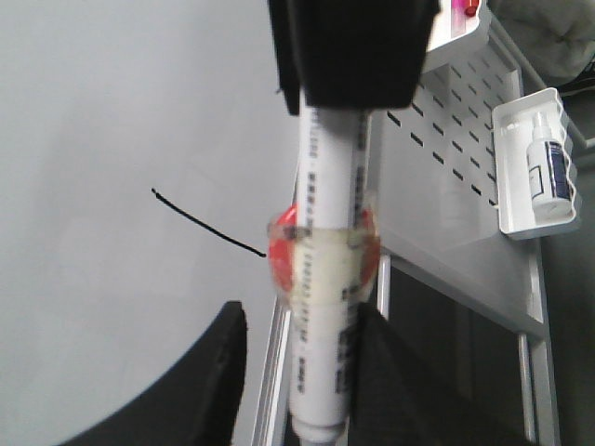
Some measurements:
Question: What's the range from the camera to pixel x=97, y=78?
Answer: 9.7 in

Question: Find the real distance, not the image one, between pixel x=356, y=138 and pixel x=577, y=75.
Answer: 48.4 in

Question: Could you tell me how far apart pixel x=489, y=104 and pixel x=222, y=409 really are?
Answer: 27.3 in

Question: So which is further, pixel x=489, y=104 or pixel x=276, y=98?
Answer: pixel x=489, y=104

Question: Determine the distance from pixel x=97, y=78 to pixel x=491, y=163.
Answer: 20.8 in

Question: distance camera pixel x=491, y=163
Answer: 24.6 in

